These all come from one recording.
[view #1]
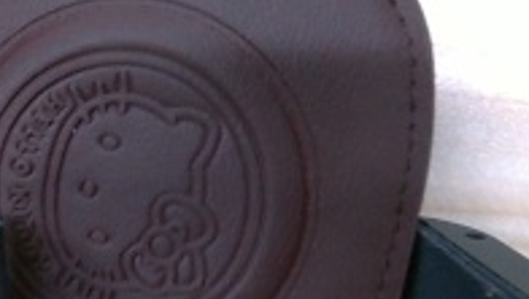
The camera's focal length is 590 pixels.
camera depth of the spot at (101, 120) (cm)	9.1
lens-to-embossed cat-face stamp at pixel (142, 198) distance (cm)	9.2
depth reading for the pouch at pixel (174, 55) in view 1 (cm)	9.0
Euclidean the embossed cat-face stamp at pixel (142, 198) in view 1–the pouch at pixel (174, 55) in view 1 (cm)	2.3
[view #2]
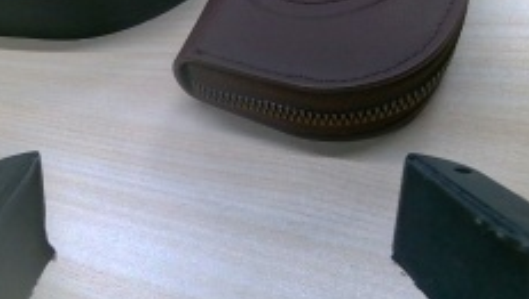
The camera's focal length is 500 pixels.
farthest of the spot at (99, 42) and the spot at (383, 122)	spot at (99, 42)
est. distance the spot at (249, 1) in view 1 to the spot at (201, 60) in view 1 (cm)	1.1
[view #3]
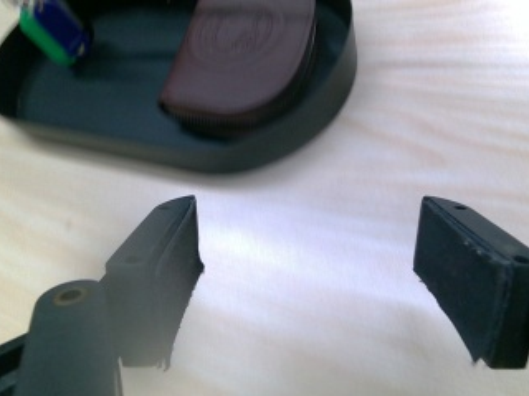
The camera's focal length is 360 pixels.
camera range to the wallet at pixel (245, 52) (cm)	21.0
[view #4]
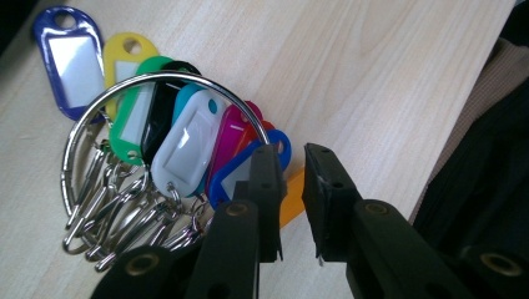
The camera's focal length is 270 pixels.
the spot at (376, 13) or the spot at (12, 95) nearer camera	spot at (12, 95)
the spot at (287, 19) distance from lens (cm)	13.1
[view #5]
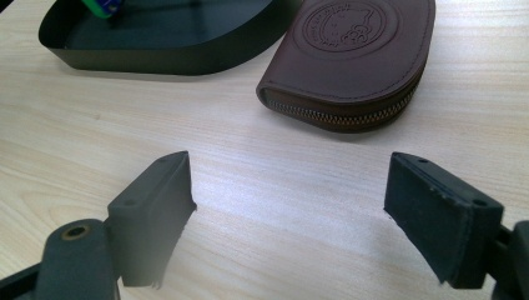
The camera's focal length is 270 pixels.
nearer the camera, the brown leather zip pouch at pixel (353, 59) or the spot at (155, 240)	spot at (155, 240)
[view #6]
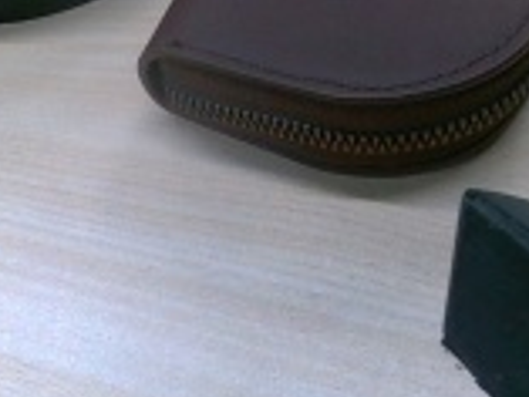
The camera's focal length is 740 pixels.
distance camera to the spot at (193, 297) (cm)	16.3
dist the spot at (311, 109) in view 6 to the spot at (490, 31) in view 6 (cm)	3.8
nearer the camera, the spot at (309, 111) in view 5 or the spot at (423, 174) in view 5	spot at (423, 174) in view 5
